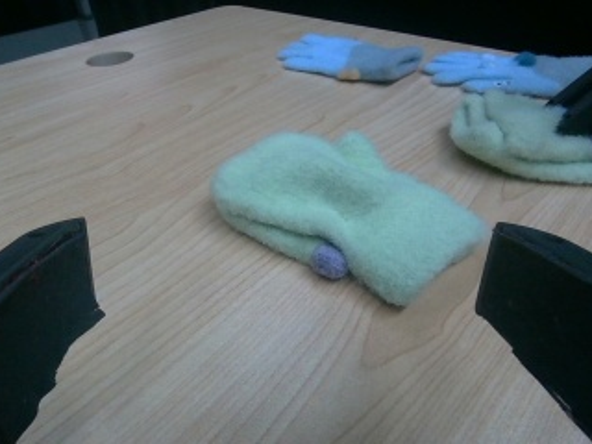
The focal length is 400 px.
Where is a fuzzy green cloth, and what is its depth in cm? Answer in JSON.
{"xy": [309, 191], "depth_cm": 18.0}
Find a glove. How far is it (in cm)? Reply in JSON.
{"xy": [339, 58], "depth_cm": 35.6}
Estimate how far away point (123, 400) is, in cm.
13.3
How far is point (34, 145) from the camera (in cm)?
28.0
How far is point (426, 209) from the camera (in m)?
0.168
